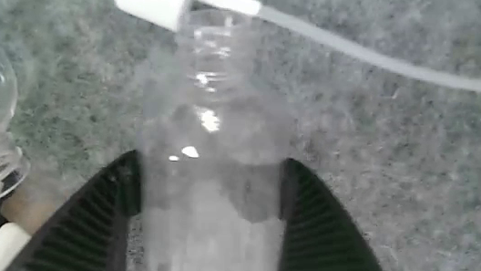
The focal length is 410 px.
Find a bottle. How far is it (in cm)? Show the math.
Pixel: (216, 136)
Edge pixels: (142, 165), (281, 165)
Size in pixels = 281 - 142 = 139 px
Actual size ≈ 4.2 cm
Depth = focal length * actual size / size in pixels = 410 * 4.2 / 139 = 12.4 cm
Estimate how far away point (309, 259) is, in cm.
8.9
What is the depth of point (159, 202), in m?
0.126
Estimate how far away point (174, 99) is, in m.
0.121
